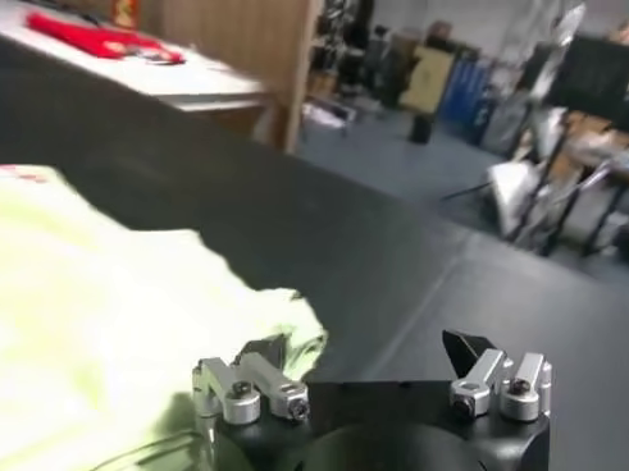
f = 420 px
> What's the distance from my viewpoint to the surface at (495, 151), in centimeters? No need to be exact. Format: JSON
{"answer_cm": 570}
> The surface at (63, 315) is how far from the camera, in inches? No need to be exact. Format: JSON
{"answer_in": 9}
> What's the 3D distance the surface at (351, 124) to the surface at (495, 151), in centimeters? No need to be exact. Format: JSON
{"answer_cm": 220}
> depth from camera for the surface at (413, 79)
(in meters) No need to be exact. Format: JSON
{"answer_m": 7.07}
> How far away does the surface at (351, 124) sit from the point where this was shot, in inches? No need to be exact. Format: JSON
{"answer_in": 195}
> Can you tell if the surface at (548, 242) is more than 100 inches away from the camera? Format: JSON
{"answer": false}
